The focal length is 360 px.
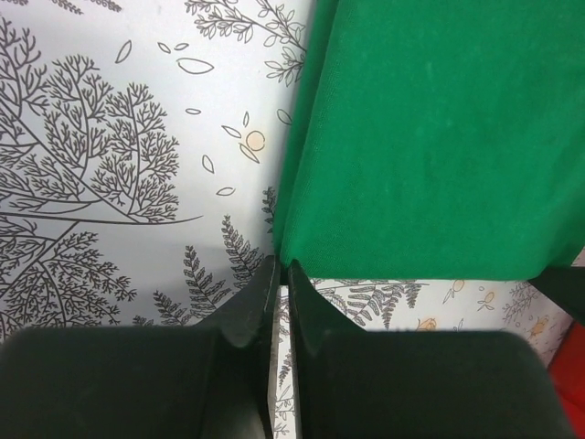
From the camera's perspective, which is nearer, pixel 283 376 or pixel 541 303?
pixel 283 376

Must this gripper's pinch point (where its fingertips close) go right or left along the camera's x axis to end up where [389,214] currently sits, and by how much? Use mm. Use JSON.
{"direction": "right", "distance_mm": 48}

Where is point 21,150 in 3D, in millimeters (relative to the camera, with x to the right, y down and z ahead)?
(-75, -21, 101)

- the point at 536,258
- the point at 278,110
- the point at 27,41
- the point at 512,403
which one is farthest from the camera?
the point at 536,258

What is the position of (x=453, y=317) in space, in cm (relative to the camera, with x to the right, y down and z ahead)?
(10.7, 6.0, 22.6)

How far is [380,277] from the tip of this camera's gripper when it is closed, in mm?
56

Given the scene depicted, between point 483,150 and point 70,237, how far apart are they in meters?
0.18

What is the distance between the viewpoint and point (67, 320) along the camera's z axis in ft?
0.40

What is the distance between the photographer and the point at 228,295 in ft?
0.48

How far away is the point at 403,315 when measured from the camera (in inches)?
7.98

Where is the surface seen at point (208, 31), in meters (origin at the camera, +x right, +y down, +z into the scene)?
(-0.024, -0.060, 0.112)

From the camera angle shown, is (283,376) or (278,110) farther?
(283,376)

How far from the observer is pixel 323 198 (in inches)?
5.73

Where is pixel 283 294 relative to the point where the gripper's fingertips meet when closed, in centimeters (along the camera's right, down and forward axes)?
(0.1, 1.4, 1.0)

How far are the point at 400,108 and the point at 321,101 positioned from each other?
3.6 cm

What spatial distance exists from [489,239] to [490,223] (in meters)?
0.01

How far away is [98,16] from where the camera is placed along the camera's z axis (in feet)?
0.32

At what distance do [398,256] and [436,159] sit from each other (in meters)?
0.05

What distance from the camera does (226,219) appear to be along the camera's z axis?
0.446 ft

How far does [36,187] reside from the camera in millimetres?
106

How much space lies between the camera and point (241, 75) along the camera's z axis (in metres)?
0.12

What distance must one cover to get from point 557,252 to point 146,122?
0.828 feet

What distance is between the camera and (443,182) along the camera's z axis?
6.57 inches

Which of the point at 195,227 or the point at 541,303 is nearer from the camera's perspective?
the point at 195,227

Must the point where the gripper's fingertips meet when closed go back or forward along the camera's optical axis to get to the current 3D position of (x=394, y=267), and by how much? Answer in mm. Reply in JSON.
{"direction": "forward", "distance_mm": 27}

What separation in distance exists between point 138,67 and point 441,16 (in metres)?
0.11

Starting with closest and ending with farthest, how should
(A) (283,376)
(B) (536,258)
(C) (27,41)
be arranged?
(C) (27,41) < (A) (283,376) < (B) (536,258)
